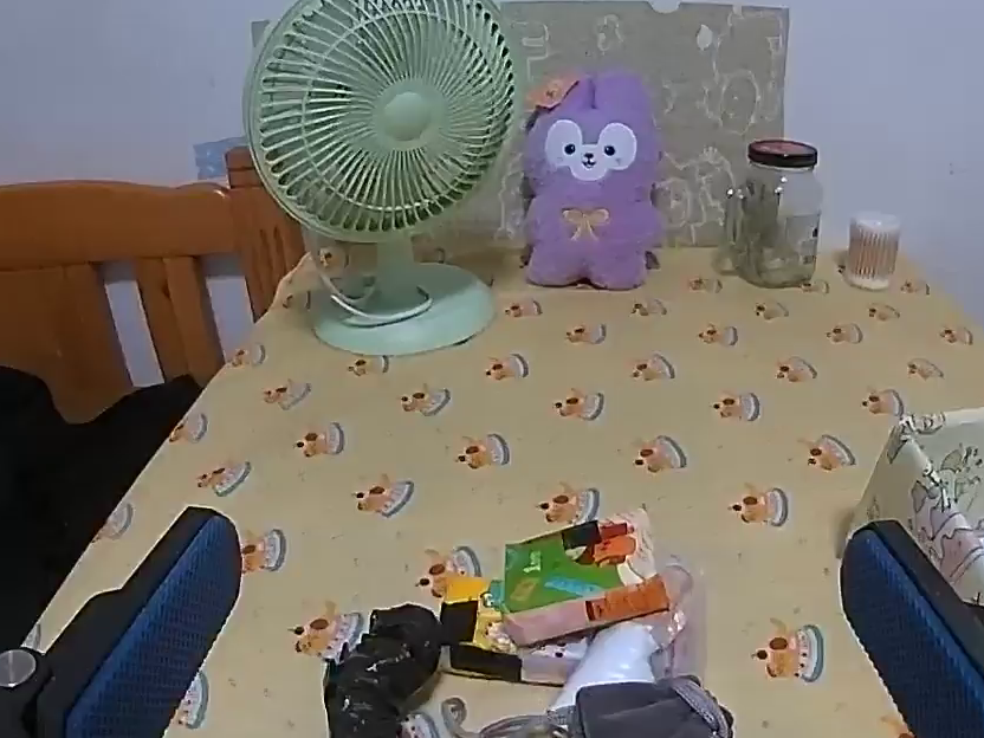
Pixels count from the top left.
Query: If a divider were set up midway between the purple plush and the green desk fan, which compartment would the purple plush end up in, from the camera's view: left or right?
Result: right
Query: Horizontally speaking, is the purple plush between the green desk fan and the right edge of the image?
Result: yes
